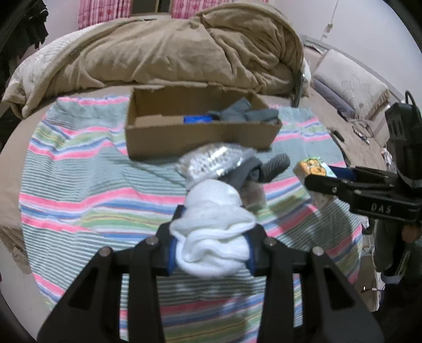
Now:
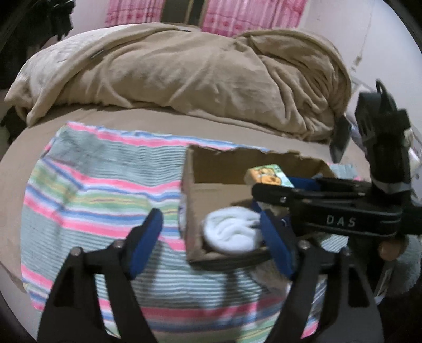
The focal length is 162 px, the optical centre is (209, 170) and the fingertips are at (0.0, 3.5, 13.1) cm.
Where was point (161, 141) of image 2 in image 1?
[123, 98]
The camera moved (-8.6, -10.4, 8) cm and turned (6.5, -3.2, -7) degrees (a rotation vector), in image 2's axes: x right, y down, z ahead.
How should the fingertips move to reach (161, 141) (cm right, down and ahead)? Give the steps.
Match in image 1: (123, 98)
Lens distortion: too large to triangulate
Depth by eye: about 26.2 cm
Right of the camera: about -8.1 cm
Down from the camera: about -4.9 cm
From the fingertips = (right, down, depth) - fingertips = (-8.1, -4.9, 26.2) - (0.0, 3.5, 13.1) = (-8.1, -8.4, 13.1) cm
Is that point where the fingertips would close? no
